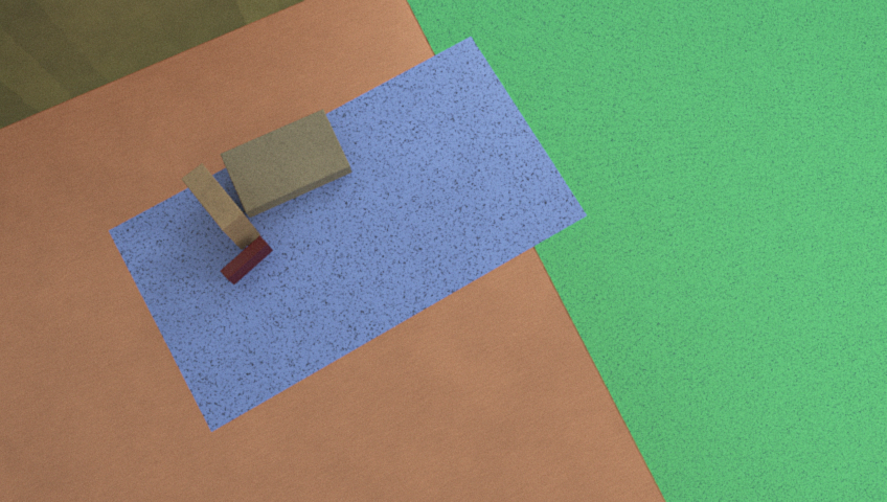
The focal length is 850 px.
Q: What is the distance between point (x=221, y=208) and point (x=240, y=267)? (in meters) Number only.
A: 0.067
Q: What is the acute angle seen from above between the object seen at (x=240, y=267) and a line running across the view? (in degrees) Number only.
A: 44
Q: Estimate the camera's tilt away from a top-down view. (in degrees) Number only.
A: 13
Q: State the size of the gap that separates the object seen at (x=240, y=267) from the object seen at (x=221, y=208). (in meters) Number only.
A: 0.009
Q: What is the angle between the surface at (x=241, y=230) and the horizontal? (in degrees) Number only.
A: 90
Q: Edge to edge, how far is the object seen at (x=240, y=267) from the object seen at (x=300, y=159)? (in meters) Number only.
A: 0.030
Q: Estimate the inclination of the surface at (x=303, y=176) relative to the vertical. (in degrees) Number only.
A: 90
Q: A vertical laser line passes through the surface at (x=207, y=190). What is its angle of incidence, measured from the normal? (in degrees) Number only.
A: 0
